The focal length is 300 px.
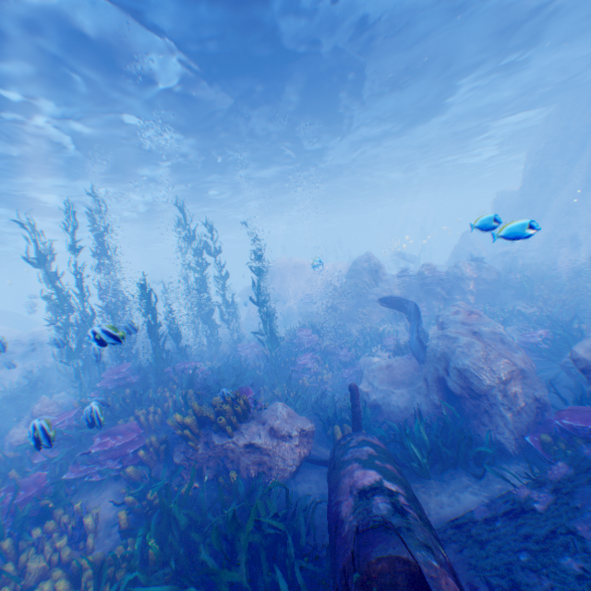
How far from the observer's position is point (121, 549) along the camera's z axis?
489 centimetres

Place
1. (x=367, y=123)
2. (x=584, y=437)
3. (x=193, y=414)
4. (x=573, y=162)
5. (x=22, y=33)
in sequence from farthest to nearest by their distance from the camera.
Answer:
(x=573, y=162)
(x=367, y=123)
(x=22, y=33)
(x=193, y=414)
(x=584, y=437)

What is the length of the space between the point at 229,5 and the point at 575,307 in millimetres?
16840

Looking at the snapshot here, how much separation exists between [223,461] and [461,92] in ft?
70.5

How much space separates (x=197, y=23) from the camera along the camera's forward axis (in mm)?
9523

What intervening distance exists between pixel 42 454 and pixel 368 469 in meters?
8.79

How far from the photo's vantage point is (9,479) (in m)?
8.16

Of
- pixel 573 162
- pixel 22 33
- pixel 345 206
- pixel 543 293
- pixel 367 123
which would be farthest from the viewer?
pixel 345 206

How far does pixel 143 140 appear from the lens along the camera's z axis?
639 inches

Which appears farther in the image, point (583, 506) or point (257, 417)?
point (257, 417)

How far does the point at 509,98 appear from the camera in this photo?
18625mm

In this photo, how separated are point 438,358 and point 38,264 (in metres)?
13.1

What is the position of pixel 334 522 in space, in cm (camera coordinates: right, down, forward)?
(52, 301, 392)

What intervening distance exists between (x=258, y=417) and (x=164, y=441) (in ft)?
7.93

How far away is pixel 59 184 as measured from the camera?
20.0 m

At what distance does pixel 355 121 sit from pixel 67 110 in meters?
14.8

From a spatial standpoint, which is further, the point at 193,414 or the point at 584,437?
the point at 193,414

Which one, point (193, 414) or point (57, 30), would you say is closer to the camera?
point (193, 414)

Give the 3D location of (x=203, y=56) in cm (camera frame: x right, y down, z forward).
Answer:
(-341, -885, 1096)

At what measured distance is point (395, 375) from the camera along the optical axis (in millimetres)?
9844

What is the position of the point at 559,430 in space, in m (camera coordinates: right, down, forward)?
(5.13, 2.63, 5.75)

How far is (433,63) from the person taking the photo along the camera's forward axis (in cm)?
1371

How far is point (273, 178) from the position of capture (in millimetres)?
26625
